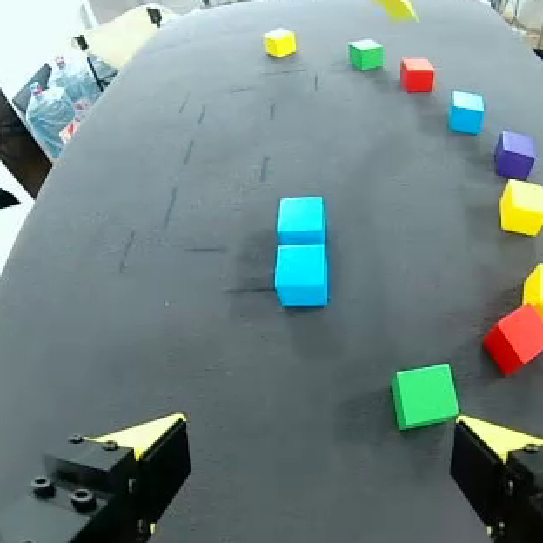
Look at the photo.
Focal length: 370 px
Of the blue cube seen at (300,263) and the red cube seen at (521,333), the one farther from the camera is the blue cube.
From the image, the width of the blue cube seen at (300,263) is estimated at three centimetres.
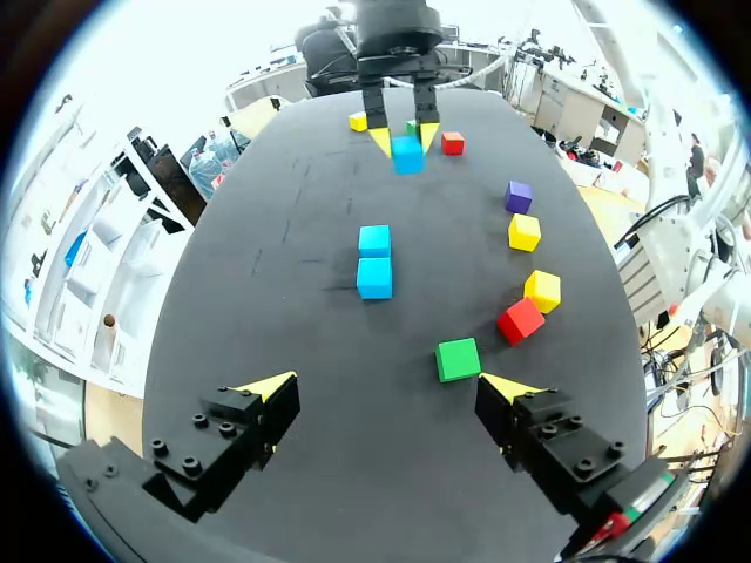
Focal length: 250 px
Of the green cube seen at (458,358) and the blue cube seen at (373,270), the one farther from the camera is the blue cube.
